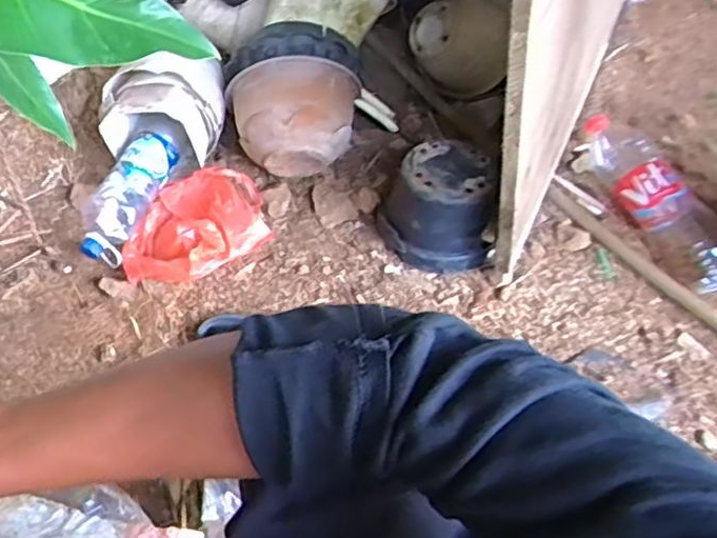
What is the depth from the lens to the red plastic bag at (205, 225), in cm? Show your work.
Edges: (121, 266), (262, 194)
True size across the line of sight ≈ 24.4 cm
Size in the image = √((262 - 121)² + (266 - 194)²) = 158 px
Focal length ≈ 680 px
Depth = focal length · true size / size in the image = 680 · 24.4 / 158 = 105.0 cm
